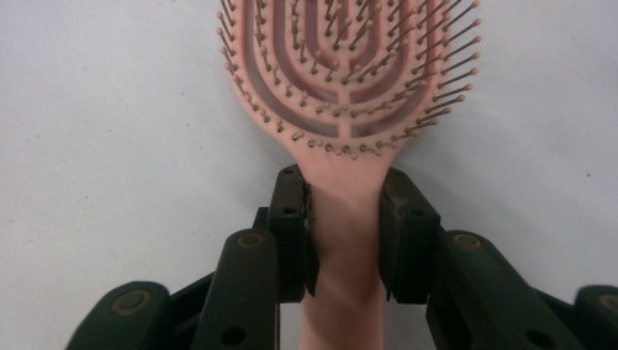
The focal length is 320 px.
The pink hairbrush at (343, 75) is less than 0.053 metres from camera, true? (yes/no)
No.
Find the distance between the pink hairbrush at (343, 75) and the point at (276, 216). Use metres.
0.038 metres.
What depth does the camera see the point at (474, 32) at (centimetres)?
10.5 centimetres.
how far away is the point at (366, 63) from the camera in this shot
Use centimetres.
7.9 centimetres.
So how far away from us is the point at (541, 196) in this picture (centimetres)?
11.0 centimetres.
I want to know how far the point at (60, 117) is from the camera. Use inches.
4.0 inches.
